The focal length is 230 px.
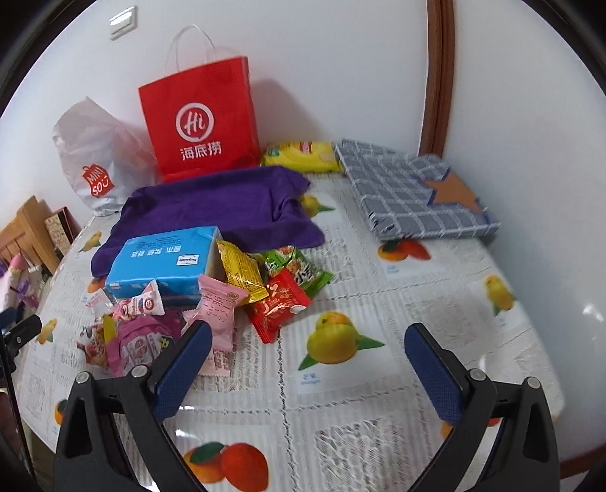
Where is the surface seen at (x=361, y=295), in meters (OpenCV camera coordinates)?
(0.062, 0.044, 0.262)

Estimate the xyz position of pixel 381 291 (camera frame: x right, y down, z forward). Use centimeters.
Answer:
(8.7, 4.0, 26.5)

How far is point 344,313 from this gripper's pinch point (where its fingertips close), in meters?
0.126

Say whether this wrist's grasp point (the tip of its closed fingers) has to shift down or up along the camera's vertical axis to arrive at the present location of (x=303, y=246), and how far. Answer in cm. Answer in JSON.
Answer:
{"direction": "up", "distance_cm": 5.1}

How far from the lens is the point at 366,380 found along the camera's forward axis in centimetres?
19.0

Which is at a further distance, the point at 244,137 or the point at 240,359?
the point at 244,137

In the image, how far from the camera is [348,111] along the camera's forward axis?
495mm

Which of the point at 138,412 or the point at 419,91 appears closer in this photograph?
the point at 138,412

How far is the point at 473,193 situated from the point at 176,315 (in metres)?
0.550

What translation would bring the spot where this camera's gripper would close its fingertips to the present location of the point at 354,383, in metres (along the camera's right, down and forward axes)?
(0.041, 0.079, 0.059)

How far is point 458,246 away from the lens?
0.320m

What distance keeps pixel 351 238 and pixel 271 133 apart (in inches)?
14.52

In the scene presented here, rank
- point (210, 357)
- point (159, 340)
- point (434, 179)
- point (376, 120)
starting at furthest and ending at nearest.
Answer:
point (376, 120)
point (434, 179)
point (210, 357)
point (159, 340)

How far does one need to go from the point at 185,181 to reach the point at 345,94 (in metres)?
0.425

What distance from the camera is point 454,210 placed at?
1.117 feet

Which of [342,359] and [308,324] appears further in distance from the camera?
[308,324]

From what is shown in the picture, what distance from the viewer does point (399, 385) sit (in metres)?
0.183

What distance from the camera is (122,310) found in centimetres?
21.4

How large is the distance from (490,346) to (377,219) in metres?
0.230

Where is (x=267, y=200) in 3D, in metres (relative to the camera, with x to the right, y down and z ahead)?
(-0.070, -0.100, 0.396)

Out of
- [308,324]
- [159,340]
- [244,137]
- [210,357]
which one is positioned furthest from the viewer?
[244,137]

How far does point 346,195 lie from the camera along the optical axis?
16.46 inches

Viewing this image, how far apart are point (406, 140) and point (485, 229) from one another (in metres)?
0.367

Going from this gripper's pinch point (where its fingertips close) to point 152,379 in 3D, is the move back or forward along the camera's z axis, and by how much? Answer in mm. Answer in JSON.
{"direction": "back", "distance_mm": 69}

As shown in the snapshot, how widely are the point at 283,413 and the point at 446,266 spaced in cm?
27.7

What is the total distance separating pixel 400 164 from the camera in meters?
0.487

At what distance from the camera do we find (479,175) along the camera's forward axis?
1.309 feet
